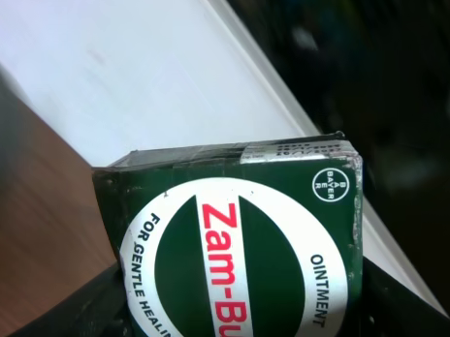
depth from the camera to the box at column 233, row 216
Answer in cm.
Close to 7 centimeters.
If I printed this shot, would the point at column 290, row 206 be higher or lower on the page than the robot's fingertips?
In the shot, the point at column 290, row 206 appears higher than the robot's fingertips.
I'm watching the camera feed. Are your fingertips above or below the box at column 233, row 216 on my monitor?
The fingertips appear below the box at column 233, row 216 in the 2D image.
